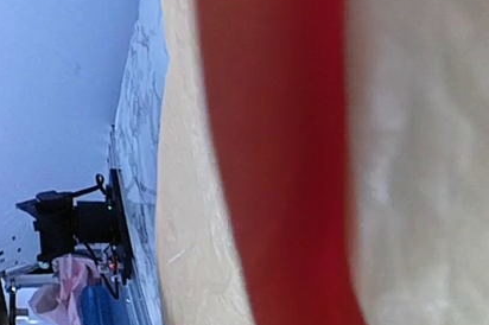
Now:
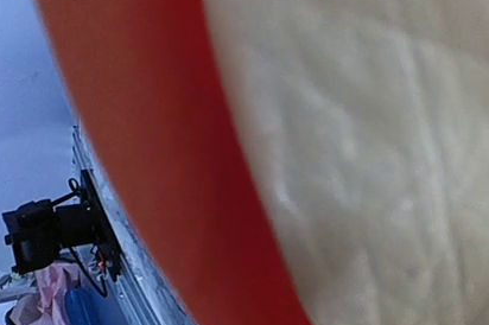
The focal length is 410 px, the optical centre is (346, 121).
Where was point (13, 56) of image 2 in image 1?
[56, 47]
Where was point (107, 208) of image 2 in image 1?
[127, 210]
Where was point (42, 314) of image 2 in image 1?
[58, 305]
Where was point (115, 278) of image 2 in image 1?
[125, 281]
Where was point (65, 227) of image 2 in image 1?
[84, 222]
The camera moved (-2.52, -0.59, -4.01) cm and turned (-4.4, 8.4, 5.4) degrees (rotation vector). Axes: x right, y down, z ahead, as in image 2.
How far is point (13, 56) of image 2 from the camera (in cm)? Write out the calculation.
Match in image 1: (56, 47)
Lens distortion: too large to triangulate
Depth ≈ 50.8 cm
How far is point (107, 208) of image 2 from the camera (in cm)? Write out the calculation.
Match in image 1: (127, 210)
Lens distortion: too large to triangulate
Depth ≈ 48.3 cm
